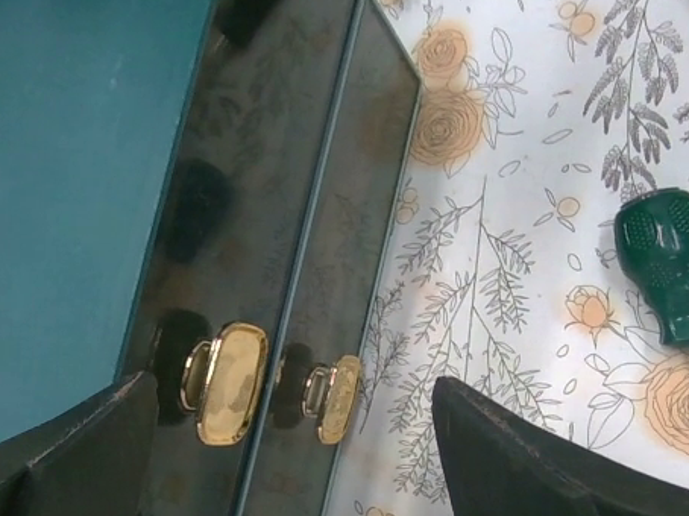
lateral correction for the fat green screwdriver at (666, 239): right
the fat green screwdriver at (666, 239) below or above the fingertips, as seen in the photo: above
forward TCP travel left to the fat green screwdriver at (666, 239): 8 cm
